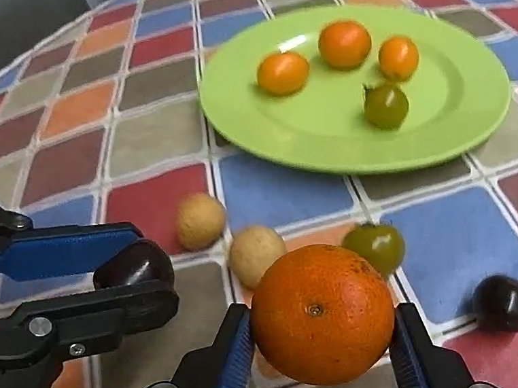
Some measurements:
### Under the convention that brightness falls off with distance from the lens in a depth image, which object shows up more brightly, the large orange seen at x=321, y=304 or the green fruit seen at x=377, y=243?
The large orange.

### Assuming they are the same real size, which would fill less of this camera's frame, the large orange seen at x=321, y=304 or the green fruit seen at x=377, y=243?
The green fruit.

